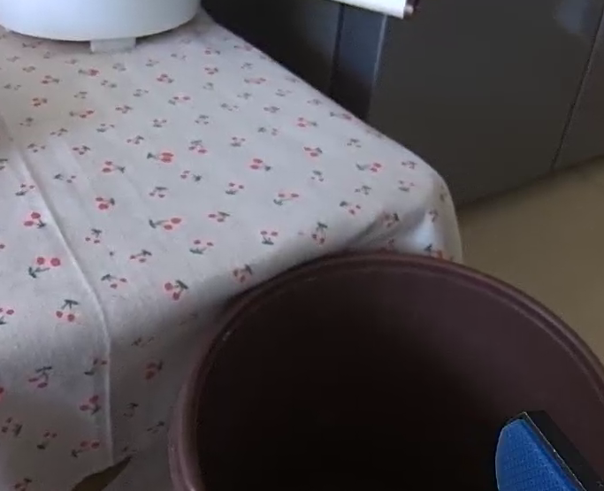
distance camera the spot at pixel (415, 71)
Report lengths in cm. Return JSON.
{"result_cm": 70.5}
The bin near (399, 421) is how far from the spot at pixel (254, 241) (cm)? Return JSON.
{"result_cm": 21.2}
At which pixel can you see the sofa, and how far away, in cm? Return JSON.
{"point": null, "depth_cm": null}
